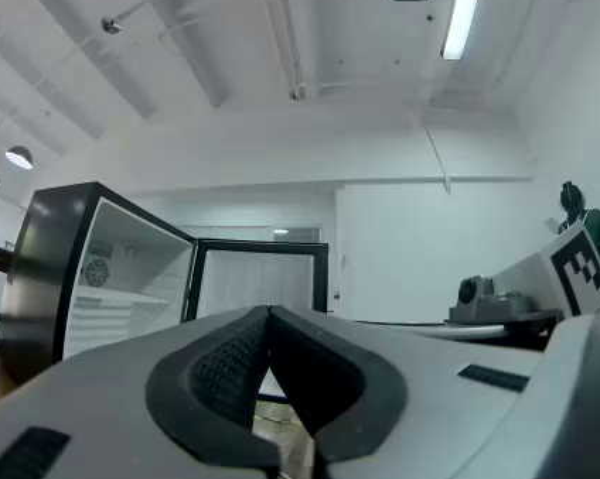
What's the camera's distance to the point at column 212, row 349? Estimated at 70mm.
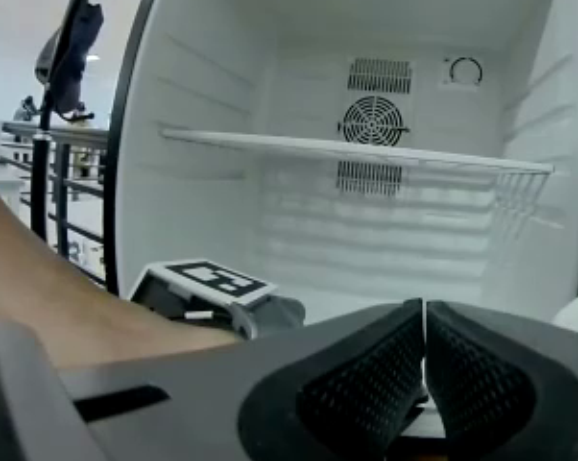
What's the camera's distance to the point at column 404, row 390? Estimated at 101mm.
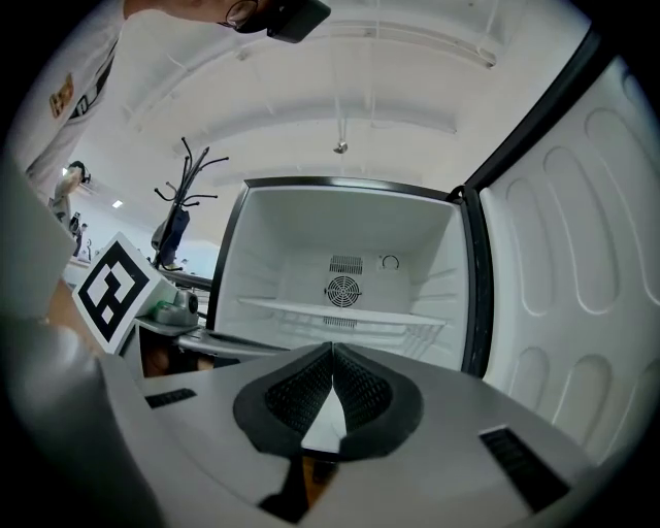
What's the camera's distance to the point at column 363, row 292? Estimated at 416mm.
